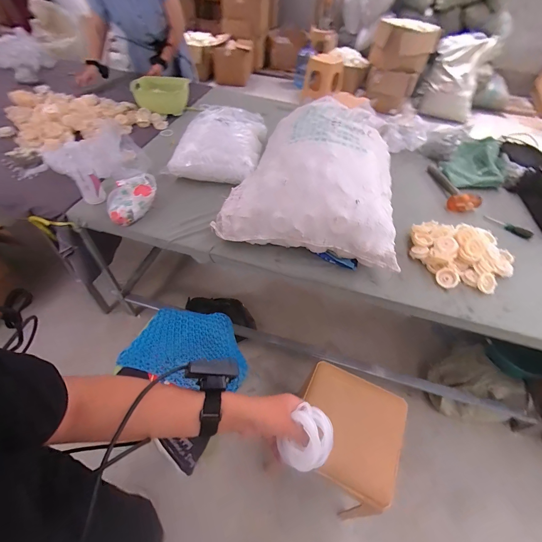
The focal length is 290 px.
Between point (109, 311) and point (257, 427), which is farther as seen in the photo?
point (109, 311)

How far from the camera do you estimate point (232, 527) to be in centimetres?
106.6

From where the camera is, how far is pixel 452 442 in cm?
134.5

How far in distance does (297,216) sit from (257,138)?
0.506 meters

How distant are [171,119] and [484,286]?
4.672 ft

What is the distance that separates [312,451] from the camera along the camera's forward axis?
1.255 feet

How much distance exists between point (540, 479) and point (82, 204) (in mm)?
2120

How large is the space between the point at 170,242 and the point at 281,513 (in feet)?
3.520

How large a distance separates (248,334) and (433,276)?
78.4cm

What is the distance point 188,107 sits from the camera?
1451mm

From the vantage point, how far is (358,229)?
0.726m

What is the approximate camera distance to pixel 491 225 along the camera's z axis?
1.037 metres

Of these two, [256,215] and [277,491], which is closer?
[256,215]

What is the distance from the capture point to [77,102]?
130.3 cm

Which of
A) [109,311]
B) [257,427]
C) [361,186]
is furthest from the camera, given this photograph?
[109,311]

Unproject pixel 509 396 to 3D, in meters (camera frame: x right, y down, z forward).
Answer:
(0.946, 0.499, 1.135)

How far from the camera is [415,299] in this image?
77.8 cm

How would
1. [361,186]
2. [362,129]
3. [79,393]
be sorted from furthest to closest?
1. [362,129]
2. [361,186]
3. [79,393]

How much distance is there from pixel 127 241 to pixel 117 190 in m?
0.571

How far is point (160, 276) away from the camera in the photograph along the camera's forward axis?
4.858 feet

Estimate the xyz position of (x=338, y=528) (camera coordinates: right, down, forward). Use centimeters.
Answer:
(23.7, 91.0, 101.0)

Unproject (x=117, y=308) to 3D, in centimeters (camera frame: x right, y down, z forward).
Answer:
(-78.0, 18.9, 145.6)
